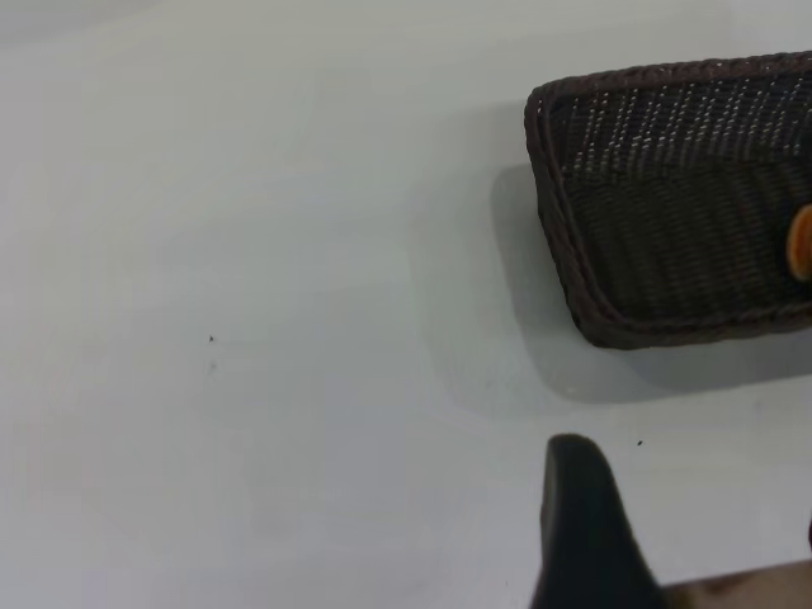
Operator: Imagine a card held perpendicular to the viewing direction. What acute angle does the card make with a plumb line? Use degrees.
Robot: 63
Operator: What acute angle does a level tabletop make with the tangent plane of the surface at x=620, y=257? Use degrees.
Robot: 1
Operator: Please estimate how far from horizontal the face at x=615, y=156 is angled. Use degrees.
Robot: 79
